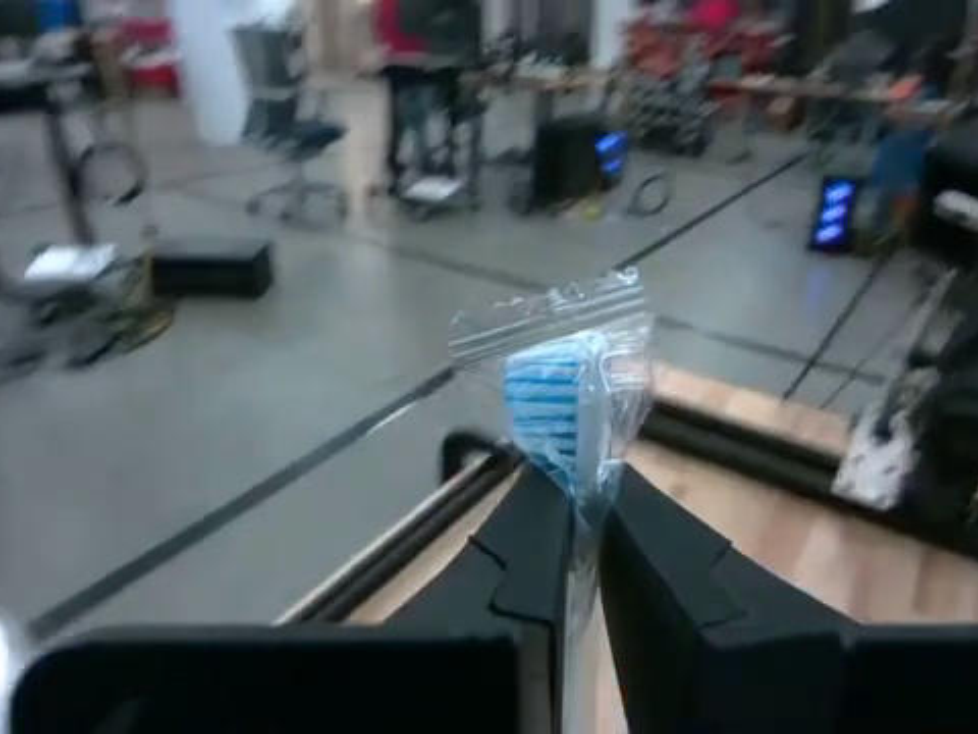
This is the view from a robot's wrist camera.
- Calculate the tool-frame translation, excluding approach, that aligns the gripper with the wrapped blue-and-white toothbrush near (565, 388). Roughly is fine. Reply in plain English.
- Move 0 cm to the left and 2 cm up.
